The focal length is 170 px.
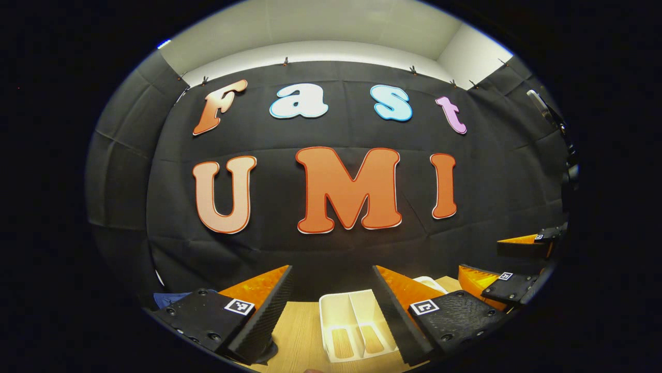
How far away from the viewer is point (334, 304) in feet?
1.298

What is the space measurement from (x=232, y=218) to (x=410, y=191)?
2.134ft

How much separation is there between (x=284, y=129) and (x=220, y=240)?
0.544 metres

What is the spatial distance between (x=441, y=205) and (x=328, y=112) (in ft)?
1.955

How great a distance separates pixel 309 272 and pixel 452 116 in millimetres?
1033

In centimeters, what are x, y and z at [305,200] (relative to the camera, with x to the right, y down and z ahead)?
(-8.5, 3.0, 54.2)

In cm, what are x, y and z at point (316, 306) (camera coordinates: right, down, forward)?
(-6.5, 55.1, 54.2)

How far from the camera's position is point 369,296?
1.336ft

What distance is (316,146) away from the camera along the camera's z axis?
554mm

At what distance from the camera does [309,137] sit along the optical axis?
0.556 meters

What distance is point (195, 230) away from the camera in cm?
49.5

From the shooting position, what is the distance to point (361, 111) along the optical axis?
23.28 inches

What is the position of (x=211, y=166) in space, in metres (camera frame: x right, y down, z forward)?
(-0.454, -0.113, 0.502)

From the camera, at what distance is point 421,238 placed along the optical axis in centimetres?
56.3

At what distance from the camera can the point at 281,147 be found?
0.541 metres

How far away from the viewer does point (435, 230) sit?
55.4 centimetres

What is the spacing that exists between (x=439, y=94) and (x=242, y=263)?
131.4 cm

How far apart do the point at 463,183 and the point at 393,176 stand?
1.205 feet
